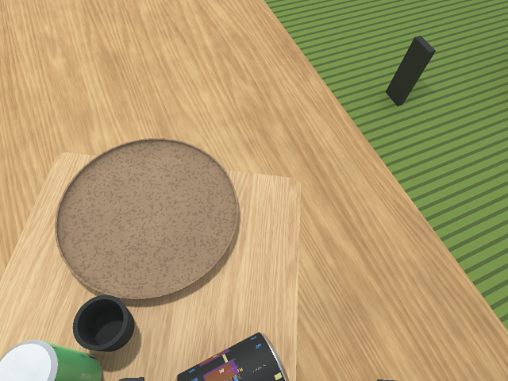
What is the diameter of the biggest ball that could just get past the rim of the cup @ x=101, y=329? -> Roughly 5.0 centimeters
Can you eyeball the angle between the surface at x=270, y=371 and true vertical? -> Roughly 81 deg
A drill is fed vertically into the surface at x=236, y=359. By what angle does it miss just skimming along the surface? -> Roughly 56 deg
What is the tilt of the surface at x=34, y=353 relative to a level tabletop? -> Roughly 0 deg
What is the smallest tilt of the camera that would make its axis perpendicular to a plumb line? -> Roughly 60 deg
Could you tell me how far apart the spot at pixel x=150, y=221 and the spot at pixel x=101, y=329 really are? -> Roughly 15.5 centimeters
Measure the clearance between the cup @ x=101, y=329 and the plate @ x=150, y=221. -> Roughly 0.6 centimeters
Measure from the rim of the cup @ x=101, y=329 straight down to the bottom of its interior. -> Roughly 4.7 centimeters
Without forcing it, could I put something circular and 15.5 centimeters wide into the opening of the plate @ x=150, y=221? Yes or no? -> Yes
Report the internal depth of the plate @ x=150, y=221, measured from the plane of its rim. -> Roughly 1.6 centimeters
